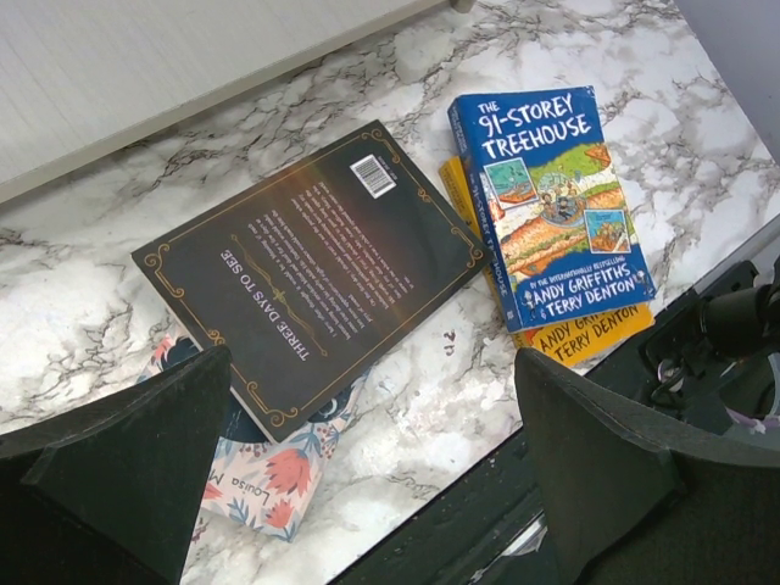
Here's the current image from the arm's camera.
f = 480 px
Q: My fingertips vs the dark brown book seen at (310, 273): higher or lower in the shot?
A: lower
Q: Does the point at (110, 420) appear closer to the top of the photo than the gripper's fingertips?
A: no
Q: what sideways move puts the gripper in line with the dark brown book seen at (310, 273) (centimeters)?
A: 5.0 left
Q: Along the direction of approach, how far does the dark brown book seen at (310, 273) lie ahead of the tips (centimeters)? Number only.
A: 13.9
